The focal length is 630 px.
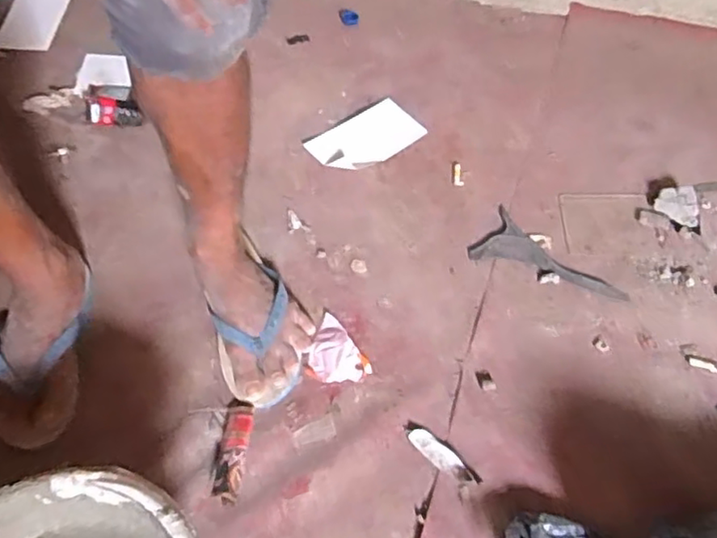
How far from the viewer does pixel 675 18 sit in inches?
41.29

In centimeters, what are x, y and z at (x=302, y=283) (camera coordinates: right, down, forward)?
(-7.5, 1.9, 86.5)

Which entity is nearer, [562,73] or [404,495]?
[404,495]

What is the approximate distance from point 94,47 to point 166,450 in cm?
75.6

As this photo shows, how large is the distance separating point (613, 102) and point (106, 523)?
923 millimetres

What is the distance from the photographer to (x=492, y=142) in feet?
3.229

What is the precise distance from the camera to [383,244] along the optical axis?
902mm

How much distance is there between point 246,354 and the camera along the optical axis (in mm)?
780

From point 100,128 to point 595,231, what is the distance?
78.8 centimetres

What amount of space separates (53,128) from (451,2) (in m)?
0.723

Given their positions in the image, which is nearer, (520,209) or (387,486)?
(387,486)

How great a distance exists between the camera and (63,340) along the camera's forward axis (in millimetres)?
787

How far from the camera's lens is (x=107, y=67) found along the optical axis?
1.110 meters

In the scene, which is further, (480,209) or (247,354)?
(480,209)

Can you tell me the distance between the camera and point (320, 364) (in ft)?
2.639

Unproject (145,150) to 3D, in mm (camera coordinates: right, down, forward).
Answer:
(-326, -182, 988)

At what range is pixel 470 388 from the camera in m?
0.773

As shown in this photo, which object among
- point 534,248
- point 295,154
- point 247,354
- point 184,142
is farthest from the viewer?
point 295,154

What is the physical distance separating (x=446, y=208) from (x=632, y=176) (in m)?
0.282

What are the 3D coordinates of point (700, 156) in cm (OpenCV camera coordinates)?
(51.0, -16.8, 91.9)

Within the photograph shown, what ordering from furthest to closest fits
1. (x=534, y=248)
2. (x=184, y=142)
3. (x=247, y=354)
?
(x=534, y=248) > (x=247, y=354) > (x=184, y=142)

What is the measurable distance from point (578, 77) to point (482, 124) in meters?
0.202

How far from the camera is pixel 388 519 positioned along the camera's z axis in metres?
0.697
